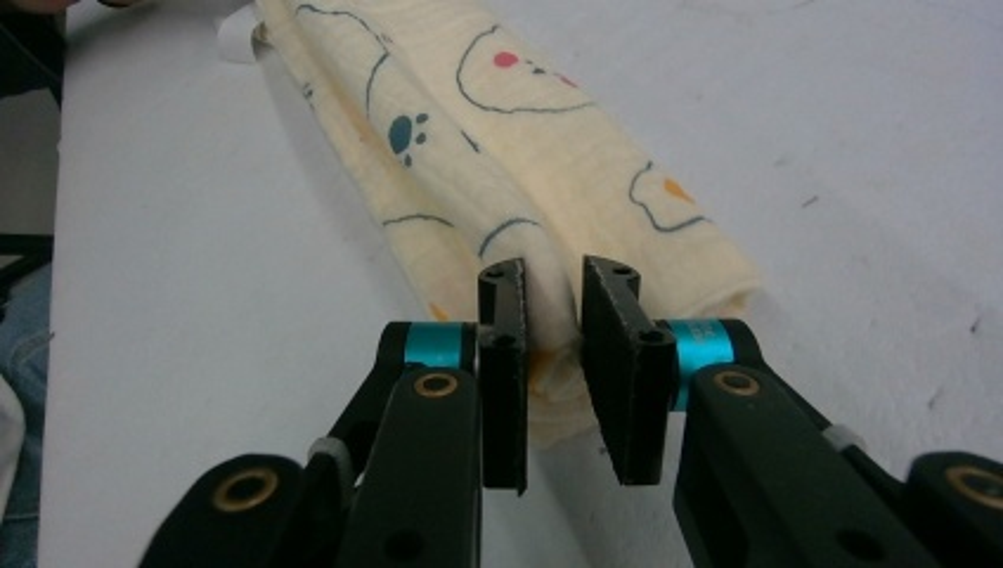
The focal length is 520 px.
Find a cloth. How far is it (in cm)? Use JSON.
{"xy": [500, 190], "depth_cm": 11.2}
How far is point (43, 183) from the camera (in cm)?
146.0
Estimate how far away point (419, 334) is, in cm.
7.8
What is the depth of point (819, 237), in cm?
12.2
